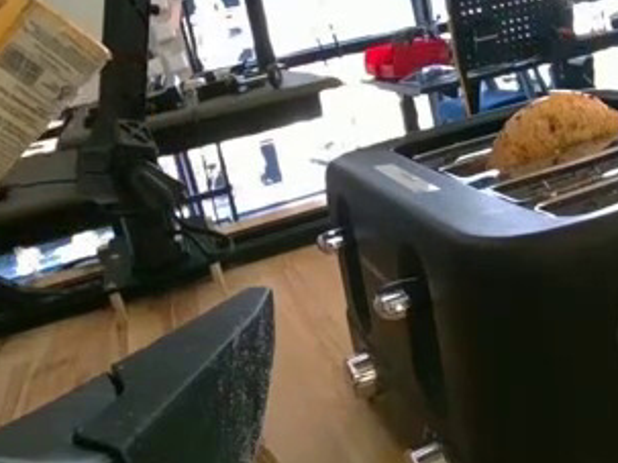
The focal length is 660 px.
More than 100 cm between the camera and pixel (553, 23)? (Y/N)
Y
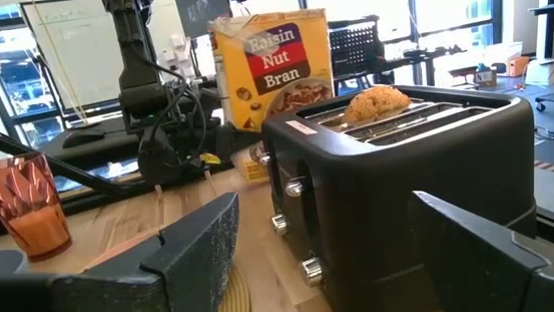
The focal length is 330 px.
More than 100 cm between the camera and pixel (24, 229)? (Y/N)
N
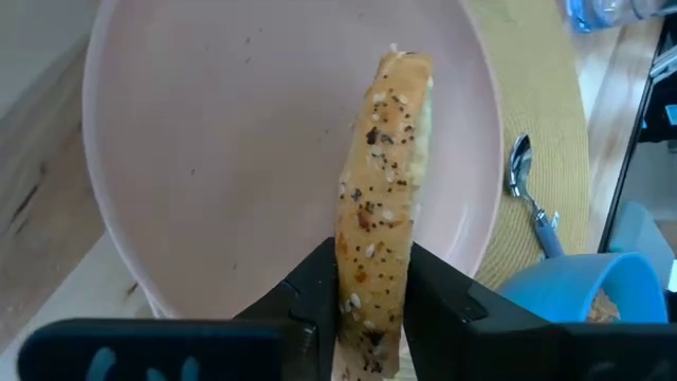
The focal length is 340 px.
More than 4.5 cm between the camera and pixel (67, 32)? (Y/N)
Y
